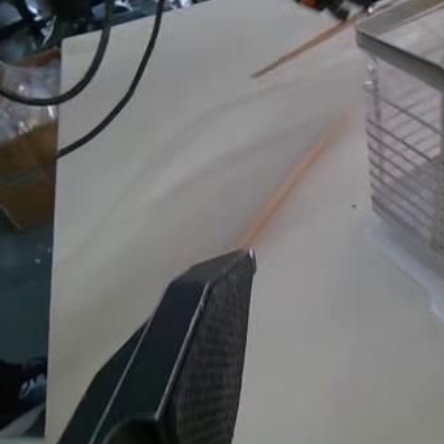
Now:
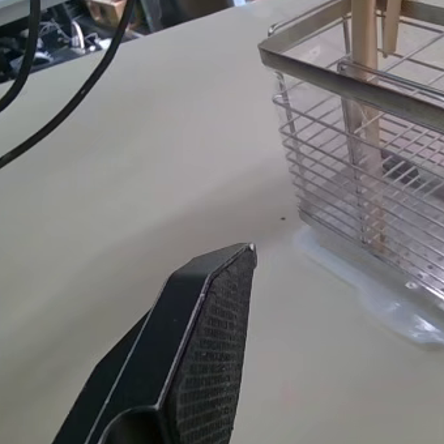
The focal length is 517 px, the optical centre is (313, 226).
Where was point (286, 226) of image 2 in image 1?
[358, 215]
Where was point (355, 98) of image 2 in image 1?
out of view
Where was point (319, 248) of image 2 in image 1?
[390, 244]
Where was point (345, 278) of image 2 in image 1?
[415, 281]
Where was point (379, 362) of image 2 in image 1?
out of view
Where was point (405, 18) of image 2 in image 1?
out of view
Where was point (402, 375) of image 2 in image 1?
out of view
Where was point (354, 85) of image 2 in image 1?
out of view
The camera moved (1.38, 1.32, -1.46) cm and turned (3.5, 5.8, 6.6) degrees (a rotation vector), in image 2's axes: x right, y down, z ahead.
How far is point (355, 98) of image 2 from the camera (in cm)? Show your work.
Match in image 1: out of view, so can't triangulate
Estimated depth ≈ 23.0 cm
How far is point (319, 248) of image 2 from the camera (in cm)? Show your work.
Match in image 1: (390, 244)
Lens distortion: small
With the camera's turn undone = (390, 244) rotated by (-3.5, -5.8, -6.6) degrees = (341, 269)
Parallax in x = 341 - 319 = 22 px
Pixels from centre = 341 - 313 = 28 px
Depth = (focal length × move right - pixels from centre × move ahead) / parallax = (517 × 1.38 - 28 × (-1.46)) / 22 = (713.46 - (-40.88)) / 22 = 754.34 / 22 = 34.3 cm
